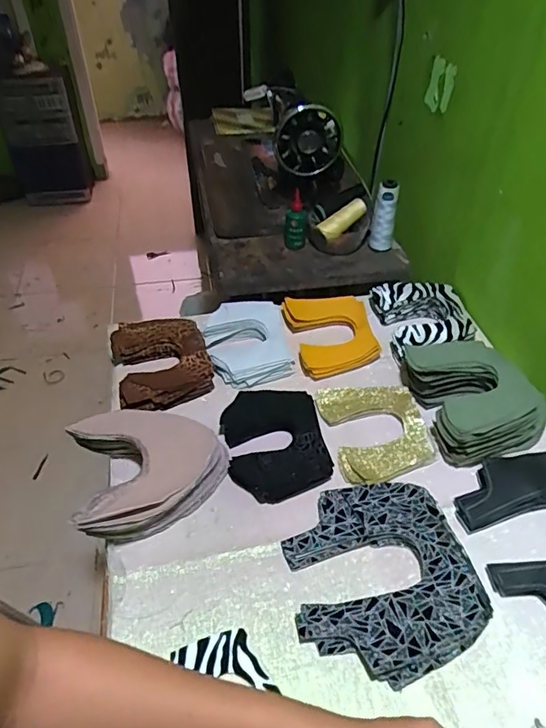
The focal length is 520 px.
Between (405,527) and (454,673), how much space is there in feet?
0.47

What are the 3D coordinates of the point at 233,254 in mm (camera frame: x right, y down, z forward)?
(-83, -229, 1075)

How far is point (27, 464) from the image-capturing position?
5.410 feet

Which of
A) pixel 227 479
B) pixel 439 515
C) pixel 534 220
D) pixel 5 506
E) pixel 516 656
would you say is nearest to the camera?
pixel 516 656

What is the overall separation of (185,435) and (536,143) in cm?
64.5

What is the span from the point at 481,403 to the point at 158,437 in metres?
0.41

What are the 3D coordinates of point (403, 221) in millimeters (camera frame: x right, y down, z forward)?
(292, -321, 1157)

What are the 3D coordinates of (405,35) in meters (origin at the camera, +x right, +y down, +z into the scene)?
(0.266, -0.660, 1.036)

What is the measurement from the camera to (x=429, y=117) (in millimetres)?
1024

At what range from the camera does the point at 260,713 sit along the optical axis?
33.0cm

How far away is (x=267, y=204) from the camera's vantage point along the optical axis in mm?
1179

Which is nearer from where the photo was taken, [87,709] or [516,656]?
[87,709]

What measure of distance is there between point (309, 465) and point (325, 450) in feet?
0.09

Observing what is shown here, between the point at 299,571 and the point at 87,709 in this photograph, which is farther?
the point at 299,571

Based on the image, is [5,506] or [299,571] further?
[5,506]

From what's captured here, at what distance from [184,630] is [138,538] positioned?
0.12 metres

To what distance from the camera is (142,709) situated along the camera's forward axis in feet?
1.07

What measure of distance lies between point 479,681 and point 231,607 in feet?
0.83

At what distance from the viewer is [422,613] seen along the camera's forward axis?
515mm

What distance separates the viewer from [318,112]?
106.7cm

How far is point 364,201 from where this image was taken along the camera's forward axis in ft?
3.49

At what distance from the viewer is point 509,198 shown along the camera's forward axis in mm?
803

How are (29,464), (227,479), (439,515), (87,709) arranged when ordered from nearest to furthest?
(87,709) → (439,515) → (227,479) → (29,464)
